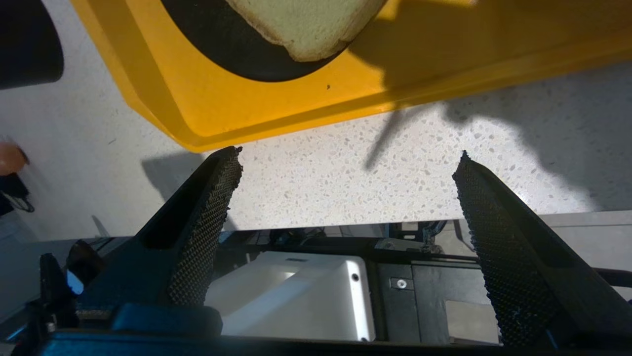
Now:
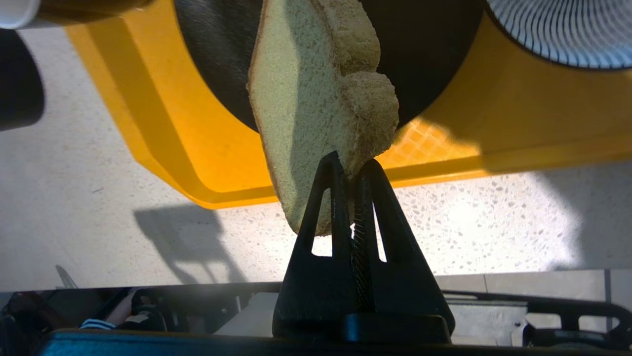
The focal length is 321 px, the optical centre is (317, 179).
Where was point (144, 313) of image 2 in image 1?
hidden
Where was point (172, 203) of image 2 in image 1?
[169, 151]
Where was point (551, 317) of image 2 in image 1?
hidden
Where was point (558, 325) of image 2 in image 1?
hidden
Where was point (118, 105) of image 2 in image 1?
[106, 49]
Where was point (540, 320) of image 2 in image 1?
hidden
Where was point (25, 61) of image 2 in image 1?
[42, 17]
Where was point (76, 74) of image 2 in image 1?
[82, 28]
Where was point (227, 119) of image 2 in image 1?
[201, 59]
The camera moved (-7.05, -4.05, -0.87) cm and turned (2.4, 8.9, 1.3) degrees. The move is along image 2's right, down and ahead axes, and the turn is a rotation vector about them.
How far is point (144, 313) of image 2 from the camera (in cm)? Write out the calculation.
Match in image 1: hidden, so can't triangulate
Depth ≈ 61.3 cm
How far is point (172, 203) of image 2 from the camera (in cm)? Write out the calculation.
Match in image 1: (169, 151)
Lens distortion: small
Corrected for the turn = (169, 151) rotated by (-2.4, -8.9, -1.3) degrees = (103, 167)
Disparity in x = 103 - 172 = -69 px
Pixels from centre = 103 - 317 = -214 px
Depth = (focal length · move right - pixels from centre · move ahead) / disparity = (321 · (-7.05) - (-214) · (-0.87)) / (-69) = (-2263.05 - 186.18) / (-69) = -2449.23 / (-69) = 35.5 cm
